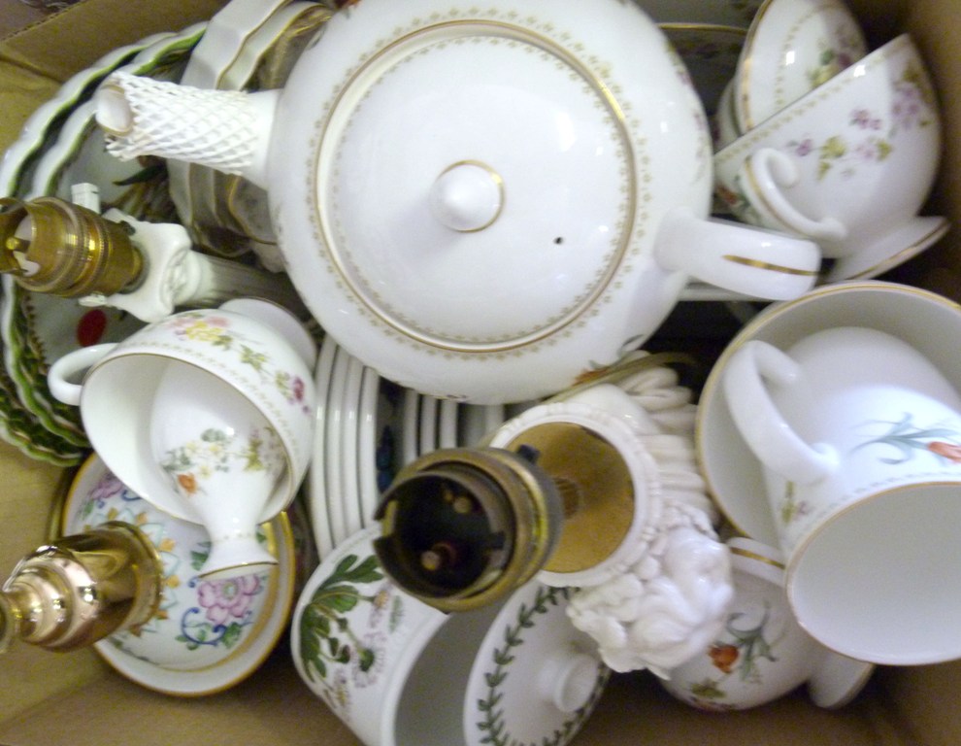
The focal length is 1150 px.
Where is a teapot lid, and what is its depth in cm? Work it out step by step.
Position in the image: (477, 186)
Edge pixels: (450, 23), (500, 350)
Size in pixels = sqrt((500 - 450)^2 + (350 - 23)^2) = 331 px
True size ≈ 10.6 cm
Distance = focal length * true size / size in pixels = 1150 * 10.6 / 331 = 36.8 cm
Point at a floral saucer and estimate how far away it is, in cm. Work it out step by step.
Position in the image: (190, 602)
Edge pixels: (78, 472), (254, 668)
Size in pixels = sqrt((254 - 78)^2 + (668 - 472)^2) = 263 px
True size ≈ 10.8 cm
Distance = focal length * true size / size in pixels = 1150 * 10.8 / 263 = 47.2 cm
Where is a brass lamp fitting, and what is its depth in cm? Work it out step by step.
Position in the image: (467, 525)
Edge pixels: (380, 559), (558, 492)
Size in pixels = sqrt((558 - 380)^2 + (559 - 492)^2) = 190 px
True size ≈ 5.1 cm
Distance = focal length * true size / size in pixels = 1150 * 5.1 / 190 = 30.9 cm
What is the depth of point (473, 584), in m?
0.31
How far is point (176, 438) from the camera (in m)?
0.41
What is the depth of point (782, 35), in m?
0.40
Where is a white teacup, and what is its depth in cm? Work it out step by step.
Position in the image: (200, 409)
Edge pixels: (118, 343), (291, 498)
Size in pixels = sqrt((291 - 118)^2 + (498 - 343)^2) = 232 px
True size ≈ 8.5 cm
Distance = focal length * true size / size in pixels = 1150 * 8.5 / 232 = 42.1 cm
